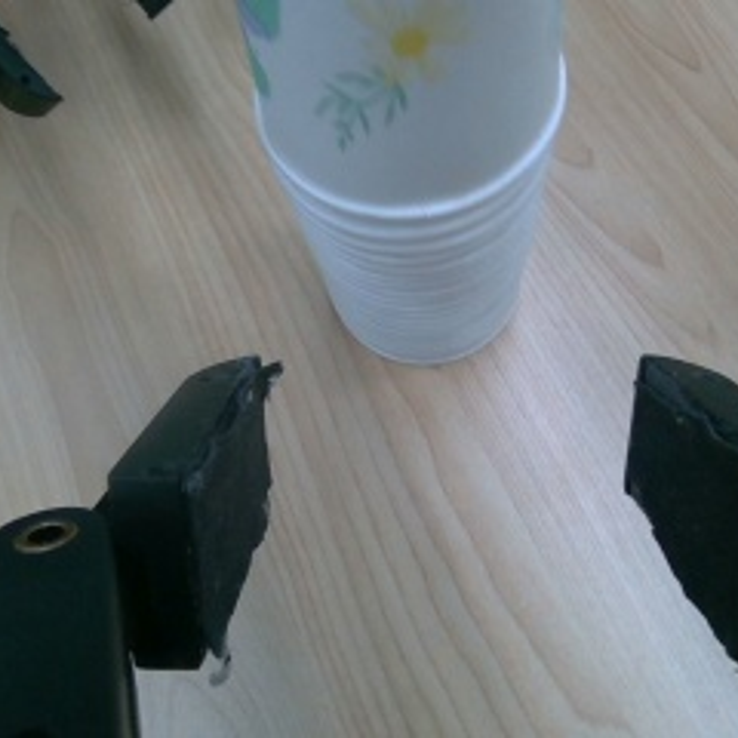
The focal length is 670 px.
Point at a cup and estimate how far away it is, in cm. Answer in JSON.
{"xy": [407, 84], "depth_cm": 12.3}
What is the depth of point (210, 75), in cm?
29.8
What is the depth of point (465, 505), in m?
0.235
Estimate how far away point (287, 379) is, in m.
0.254
